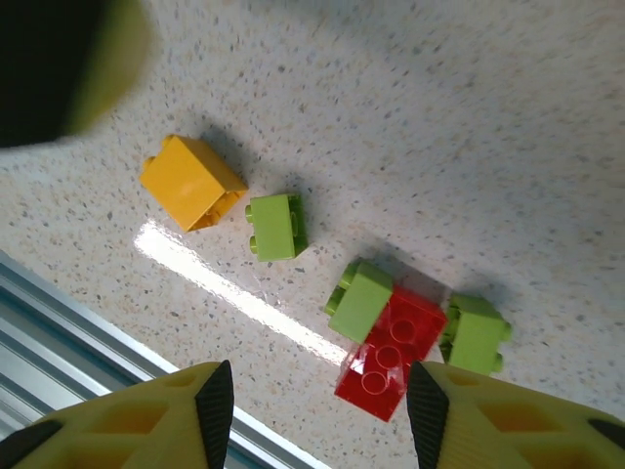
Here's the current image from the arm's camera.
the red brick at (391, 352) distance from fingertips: 4 inches.
